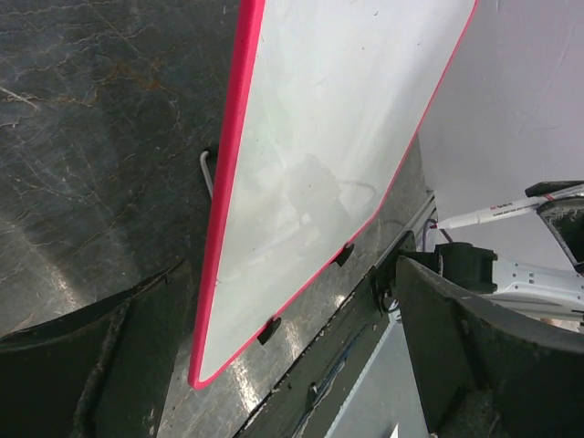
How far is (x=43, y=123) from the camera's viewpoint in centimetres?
20.1

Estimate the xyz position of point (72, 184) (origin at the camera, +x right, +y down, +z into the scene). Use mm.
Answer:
(-135, -21, 213)

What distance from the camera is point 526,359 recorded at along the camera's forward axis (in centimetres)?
6.6

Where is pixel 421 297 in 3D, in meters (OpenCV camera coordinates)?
(0.040, 0.025, 0.115)

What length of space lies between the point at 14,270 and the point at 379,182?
33.1 centimetres

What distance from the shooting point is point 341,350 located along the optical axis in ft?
1.554

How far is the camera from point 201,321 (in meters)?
0.195

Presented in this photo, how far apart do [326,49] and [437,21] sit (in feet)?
0.566

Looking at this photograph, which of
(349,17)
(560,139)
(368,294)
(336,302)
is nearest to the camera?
(349,17)

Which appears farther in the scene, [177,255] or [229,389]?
[229,389]

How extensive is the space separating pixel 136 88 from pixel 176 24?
0.228 ft

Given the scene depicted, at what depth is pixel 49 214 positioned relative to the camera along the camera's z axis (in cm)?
20.2

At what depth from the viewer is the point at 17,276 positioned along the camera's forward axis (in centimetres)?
18.9

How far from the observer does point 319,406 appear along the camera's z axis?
1.379 ft

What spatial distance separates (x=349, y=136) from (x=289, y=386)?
0.276 meters

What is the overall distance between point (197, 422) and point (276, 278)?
0.438 ft

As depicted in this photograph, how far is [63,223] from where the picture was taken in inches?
8.18

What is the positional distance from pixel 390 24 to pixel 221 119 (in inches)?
6.50

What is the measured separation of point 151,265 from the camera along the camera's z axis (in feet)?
0.831

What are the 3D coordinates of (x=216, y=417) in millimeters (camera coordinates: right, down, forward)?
(-68, 165, 296)

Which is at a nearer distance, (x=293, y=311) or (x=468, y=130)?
(x=293, y=311)

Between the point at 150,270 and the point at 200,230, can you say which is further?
the point at 200,230

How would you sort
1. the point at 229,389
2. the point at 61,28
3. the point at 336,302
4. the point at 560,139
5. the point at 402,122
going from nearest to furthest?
the point at 61,28, the point at 229,389, the point at 402,122, the point at 336,302, the point at 560,139
